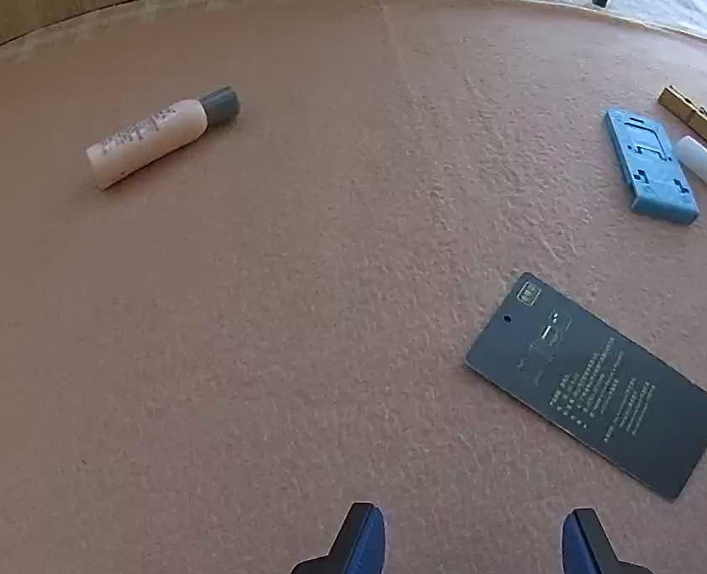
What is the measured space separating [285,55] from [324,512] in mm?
232

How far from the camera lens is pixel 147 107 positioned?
0.801ft

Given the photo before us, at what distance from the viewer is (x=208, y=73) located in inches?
10.20

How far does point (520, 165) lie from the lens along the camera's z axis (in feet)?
0.739

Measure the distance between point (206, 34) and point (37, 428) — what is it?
0.772ft

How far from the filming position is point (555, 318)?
181mm

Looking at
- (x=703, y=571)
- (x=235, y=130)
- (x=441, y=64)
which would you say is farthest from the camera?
(x=441, y=64)

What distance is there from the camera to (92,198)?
21.1 cm

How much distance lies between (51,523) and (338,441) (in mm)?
105

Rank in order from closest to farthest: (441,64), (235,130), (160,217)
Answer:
(160,217), (235,130), (441,64)

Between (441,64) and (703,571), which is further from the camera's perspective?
(441,64)

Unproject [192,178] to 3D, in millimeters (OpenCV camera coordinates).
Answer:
(-71, -48, 215)

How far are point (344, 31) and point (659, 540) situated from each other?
0.988 feet

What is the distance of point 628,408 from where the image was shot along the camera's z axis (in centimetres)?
16.2

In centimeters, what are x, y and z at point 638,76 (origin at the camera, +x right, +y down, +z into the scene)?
(17.5, -14.9, 28.6)

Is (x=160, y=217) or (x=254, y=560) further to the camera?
(x=160, y=217)

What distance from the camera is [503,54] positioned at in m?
0.279

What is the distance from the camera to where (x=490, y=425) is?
0.159 m

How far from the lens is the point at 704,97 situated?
28.6 centimetres

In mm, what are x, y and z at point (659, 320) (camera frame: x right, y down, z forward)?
(123, 10, 183)

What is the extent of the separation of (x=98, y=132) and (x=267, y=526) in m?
0.207

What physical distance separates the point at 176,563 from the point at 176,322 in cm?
8.1

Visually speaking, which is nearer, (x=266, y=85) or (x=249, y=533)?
(x=249, y=533)
